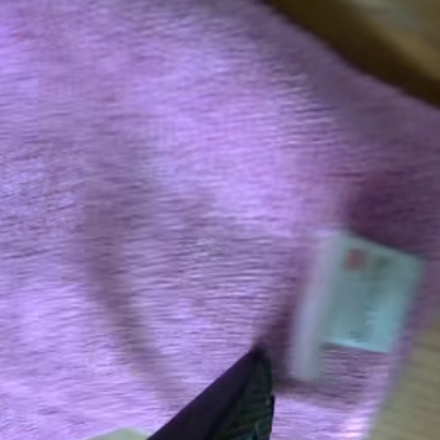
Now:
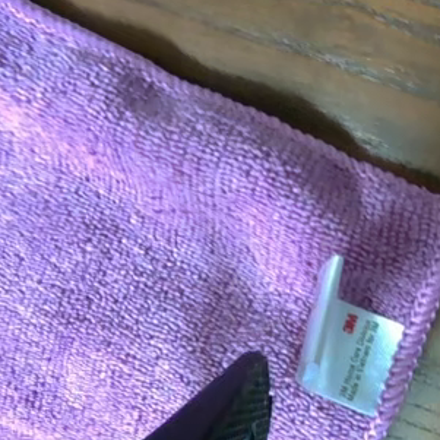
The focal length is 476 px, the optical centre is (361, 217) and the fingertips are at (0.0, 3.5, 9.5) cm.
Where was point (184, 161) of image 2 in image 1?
[140, 37]
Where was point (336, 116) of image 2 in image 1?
out of view
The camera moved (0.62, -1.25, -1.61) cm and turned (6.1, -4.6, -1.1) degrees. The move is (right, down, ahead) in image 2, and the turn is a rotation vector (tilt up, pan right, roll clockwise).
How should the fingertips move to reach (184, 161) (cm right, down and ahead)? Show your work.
In image 1: (140, 37)
Lens distortion: small
With the camera's turn undone = (140, 37) rotated by (-6.1, 4.6, 1.1) degrees = (194, 94)
Parallax in y = 94 − 161 = -67 px
Pixels from centre = 94 − 217 = -123 px
Depth = (focal length × move down − pixels from centre × move ahead) ÷ parallax = (476 × (-1.25) − (-123) × (-1.61)) ÷ (-67) = (-595 − 198.03) ÷ (-67) = -793.03 ÷ (-67) = 11.8 cm
Right of the camera = (x − centre x) × depth ÷ focal length = (184 − 361) × 11.8 ÷ 476 = -4.4 cm
Down from the camera = (y − centre y) × depth ÷ focal length = (161 − 217) × 11.8 ÷ 476 = -1.4 cm
From the fingertips = (right, down, depth) − fingertips = (-4.4, -1.4, 11.8) − (0.0, 3.5, 9.5) = (-4.4, -4.9, 2.3) cm
Between the fingers? no
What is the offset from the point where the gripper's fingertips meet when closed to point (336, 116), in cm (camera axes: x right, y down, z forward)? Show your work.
In image 1: out of view, so can't triangulate
Depth by eye ≈ 10.6 cm
Right of the camera = (x − centre x) × depth ÷ focal length = (336 − 361) × 10.6 ÷ 476 = -0.6 cm
Down from the camera = (y − centre y) × depth ÷ focal length = (116 − 217) × 10.6 ÷ 476 = -2.2 cm
From the fingertips = (right, down, depth) − fingertips = (-0.6, -2.2, 10.6) − (0.0, 3.5, 9.5) = (-0.6, -5.7, 1.1) cm
Between the fingers? no
